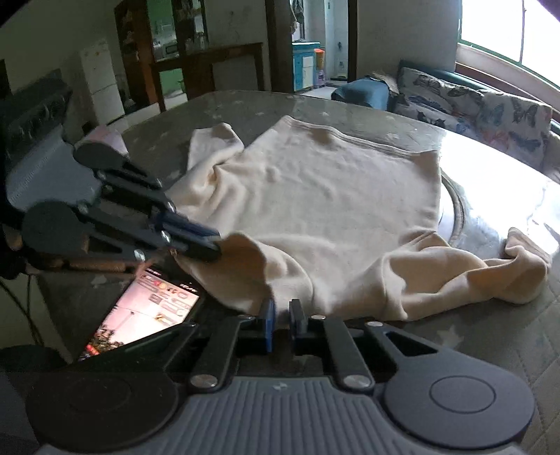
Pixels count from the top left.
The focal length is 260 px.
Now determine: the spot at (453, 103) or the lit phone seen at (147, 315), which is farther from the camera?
The spot at (453, 103)

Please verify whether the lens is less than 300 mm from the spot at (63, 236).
Yes

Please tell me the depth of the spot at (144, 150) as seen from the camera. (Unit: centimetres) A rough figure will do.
Around 44 cm

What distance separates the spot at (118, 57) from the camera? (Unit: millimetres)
Around 2822 mm

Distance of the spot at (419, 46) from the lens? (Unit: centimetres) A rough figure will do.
Around 126 cm

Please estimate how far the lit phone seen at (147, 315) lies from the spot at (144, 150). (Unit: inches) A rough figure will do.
Around 15 in

